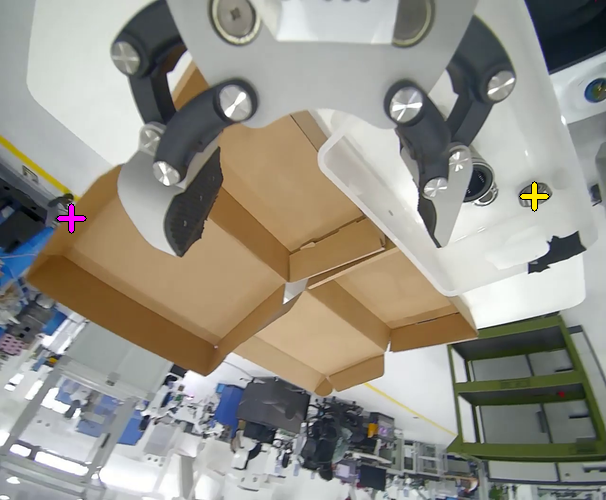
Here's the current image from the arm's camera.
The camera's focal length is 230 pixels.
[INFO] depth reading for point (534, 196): 0.28 m.
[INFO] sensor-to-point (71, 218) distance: 0.27 m.
